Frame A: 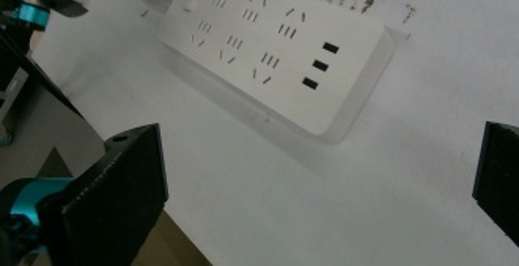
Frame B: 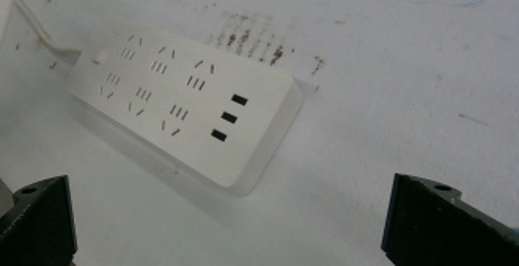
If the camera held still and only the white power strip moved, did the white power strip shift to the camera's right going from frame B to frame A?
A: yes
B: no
A
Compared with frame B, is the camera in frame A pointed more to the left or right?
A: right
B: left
B
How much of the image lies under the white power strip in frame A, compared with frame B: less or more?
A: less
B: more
B
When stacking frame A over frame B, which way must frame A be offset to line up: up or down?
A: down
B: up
A
